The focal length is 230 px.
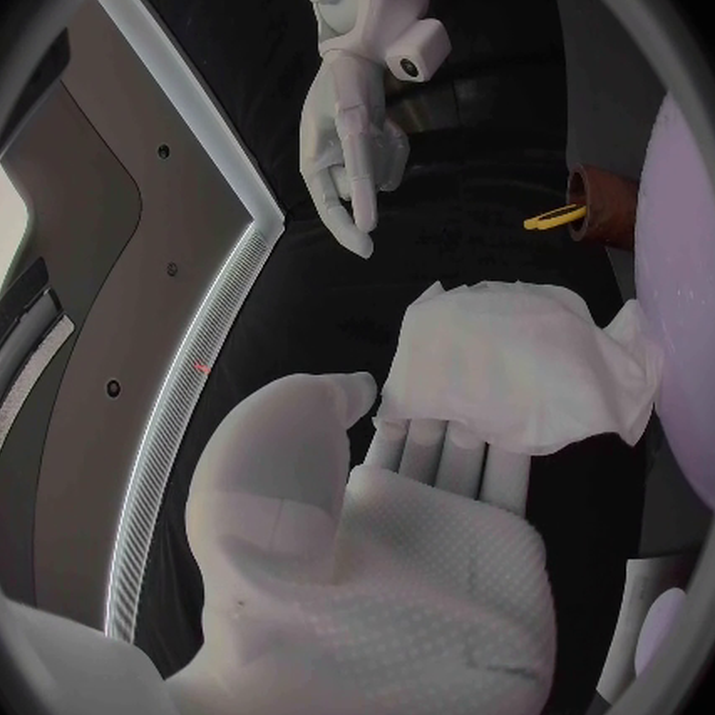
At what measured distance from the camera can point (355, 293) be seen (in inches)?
35.11

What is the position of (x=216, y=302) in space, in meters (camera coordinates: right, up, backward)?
(-0.822, 0.265, -1.165)

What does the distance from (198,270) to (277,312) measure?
0.56m

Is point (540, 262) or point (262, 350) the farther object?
point (262, 350)

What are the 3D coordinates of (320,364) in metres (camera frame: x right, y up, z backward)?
(-0.138, -0.020, -0.840)

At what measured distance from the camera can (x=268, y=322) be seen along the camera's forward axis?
1.09 m

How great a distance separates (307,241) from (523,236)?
1062 mm

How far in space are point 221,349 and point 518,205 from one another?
1576mm

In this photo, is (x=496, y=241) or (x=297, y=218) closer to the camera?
(x=496, y=241)

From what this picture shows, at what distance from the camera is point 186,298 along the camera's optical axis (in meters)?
1.04

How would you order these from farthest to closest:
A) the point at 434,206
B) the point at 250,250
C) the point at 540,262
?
the point at 250,250, the point at 434,206, the point at 540,262

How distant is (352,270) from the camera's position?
954 mm

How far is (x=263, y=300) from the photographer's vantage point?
3.877 feet

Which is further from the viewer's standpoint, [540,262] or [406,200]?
[406,200]

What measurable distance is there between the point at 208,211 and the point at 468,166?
1.40m

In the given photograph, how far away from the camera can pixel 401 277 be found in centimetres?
81.9

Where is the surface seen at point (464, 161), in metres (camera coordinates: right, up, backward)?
(0.514, 0.742, -0.862)

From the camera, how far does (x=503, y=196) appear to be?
2.388 feet

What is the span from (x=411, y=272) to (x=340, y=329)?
1.032 feet

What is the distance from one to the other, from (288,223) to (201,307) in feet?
2.43

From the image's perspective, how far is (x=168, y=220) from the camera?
34.93 inches

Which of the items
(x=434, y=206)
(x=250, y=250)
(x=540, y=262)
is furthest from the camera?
(x=250, y=250)

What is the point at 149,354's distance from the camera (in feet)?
2.97
